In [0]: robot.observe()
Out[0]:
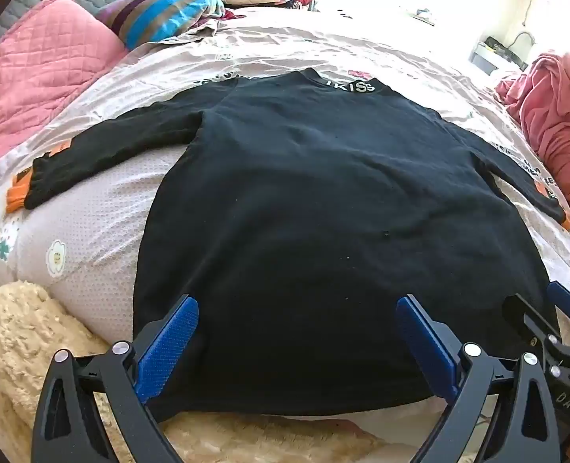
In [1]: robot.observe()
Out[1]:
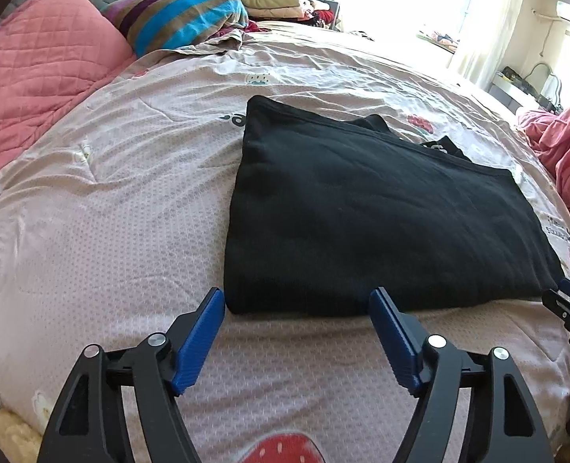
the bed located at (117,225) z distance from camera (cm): 15.8
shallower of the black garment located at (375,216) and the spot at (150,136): black garment located at (375,216)
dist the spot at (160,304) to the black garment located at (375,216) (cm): 14.8
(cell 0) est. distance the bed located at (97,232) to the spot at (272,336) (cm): 17.7
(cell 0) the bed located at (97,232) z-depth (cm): 17.3
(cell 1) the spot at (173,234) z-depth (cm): 15.9
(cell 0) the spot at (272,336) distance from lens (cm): 14.4
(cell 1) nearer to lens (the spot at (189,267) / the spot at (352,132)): spot at (189,267)
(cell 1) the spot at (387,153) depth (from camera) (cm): 23.1
